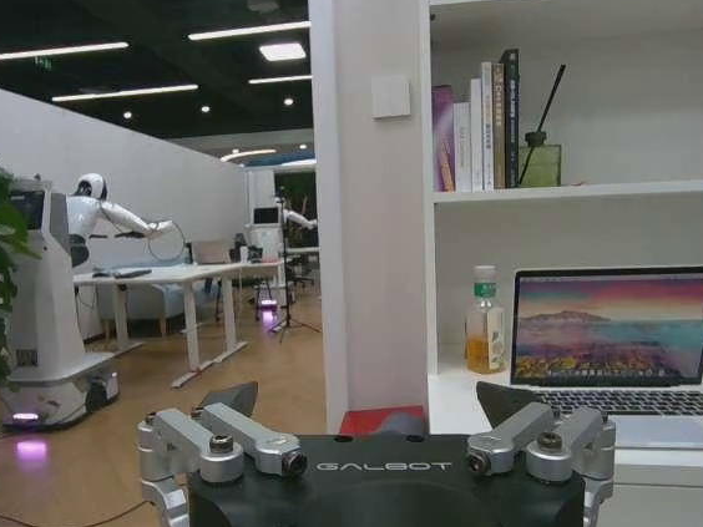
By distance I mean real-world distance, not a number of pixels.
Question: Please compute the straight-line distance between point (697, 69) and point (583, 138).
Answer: It comes to 0.8 ft.

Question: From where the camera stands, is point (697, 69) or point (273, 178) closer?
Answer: Point (697, 69), I think.

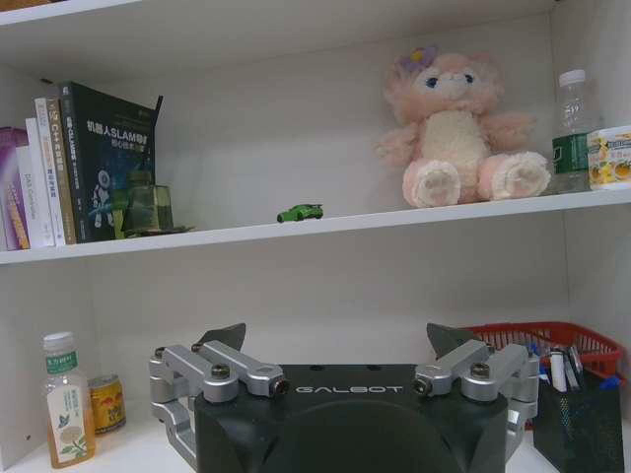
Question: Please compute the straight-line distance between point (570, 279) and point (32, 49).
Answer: It comes to 3.3 ft.

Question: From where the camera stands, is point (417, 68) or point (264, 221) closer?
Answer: Point (417, 68), I think.

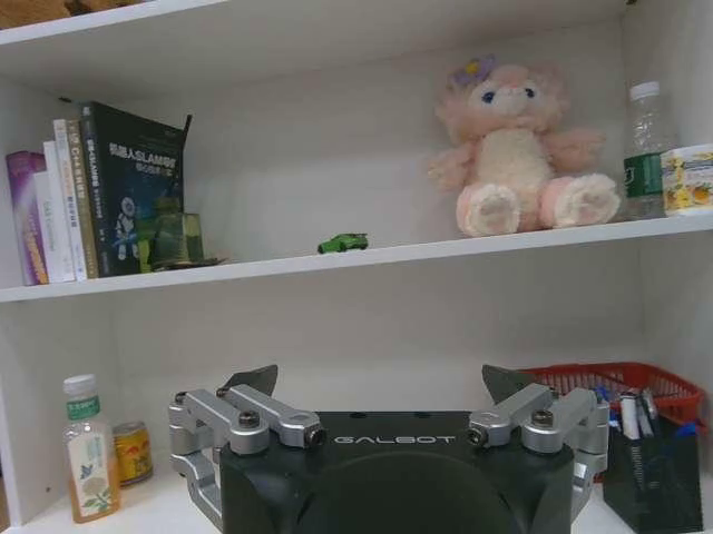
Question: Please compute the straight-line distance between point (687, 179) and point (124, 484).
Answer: It comes to 3.0 ft.

